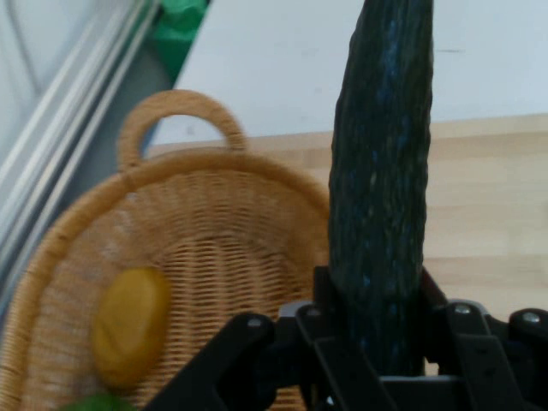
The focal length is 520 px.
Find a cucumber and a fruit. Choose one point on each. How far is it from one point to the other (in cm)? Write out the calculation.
Cucumber: at (381, 197), depth: about 15.0 cm
Fruit: at (131, 325), depth: about 37.4 cm
Difference in the image plane: about 16.1 cm
Depth difference = 37.4 - 15.0 = 22.4 cm
Straight-line distance = sqrt(difference in the image plane^2 + depth difference^2) = sqrt(16.1^2 + 22.4^2) = 27.6 cm
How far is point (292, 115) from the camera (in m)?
0.55
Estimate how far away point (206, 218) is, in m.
0.46
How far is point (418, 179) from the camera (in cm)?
15.3
